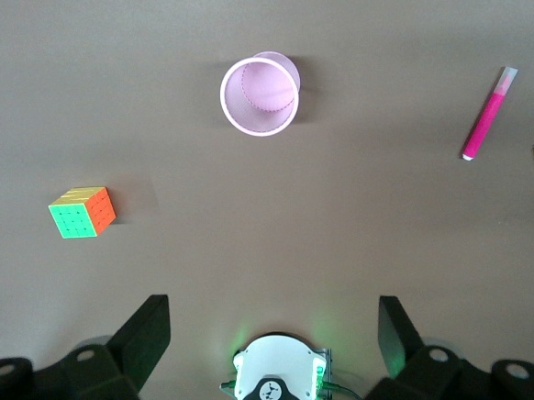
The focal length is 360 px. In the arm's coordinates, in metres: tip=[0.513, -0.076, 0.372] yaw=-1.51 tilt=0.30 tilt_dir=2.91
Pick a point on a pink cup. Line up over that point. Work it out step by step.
Pink cup: at (260, 96)
Where the gripper would land: (311, 129)
Offset right in the image ~ -0.071 m
Offset up in the image ~ 0.048 m
Image right, in the arm's axes = (cos(yaw), sin(yaw)) = (cos(-1.51), sin(-1.51)) = (0.061, -0.998)
Image up, in the arm's axes = (-sin(yaw), cos(yaw)) = (0.998, 0.061)
Move = offset right * image right + offset up * image up = -0.071 * (0.061, -0.998) + 0.048 * (0.998, 0.061) = (0.044, 0.074) m
New position = tip + move = (0.513, -0.076) + (0.044, 0.074) = (0.557, -0.002) m
Distance to move = sqrt(0.044**2 + 0.074**2) = 0.086 m
Lined up already (within 0.02 m)? 0.086 >= 0.02, so no
